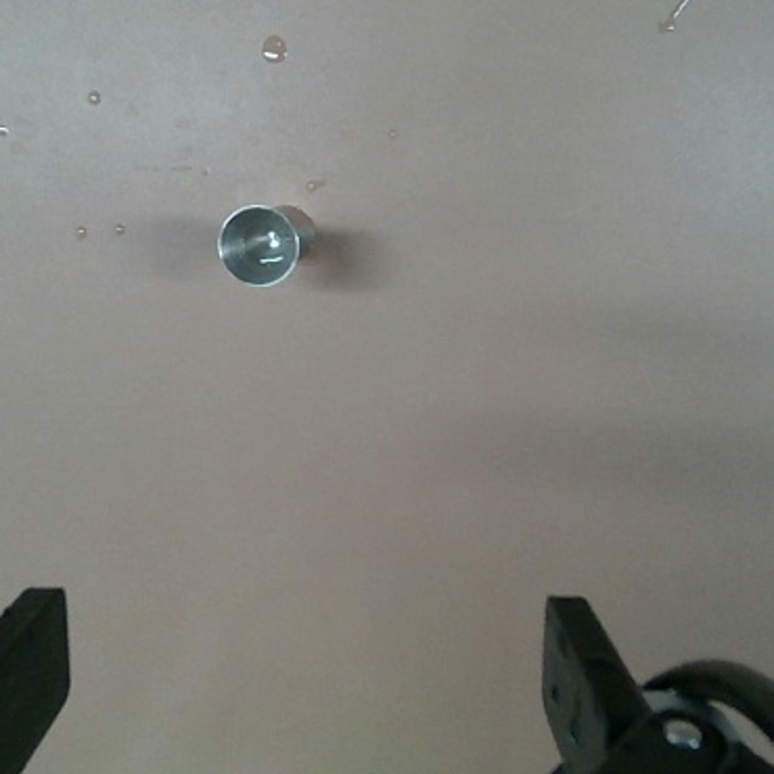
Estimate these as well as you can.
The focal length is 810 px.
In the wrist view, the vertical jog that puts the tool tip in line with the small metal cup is 0.09 m up.
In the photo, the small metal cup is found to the left of the gripper.
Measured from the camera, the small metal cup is 0.48 m away.
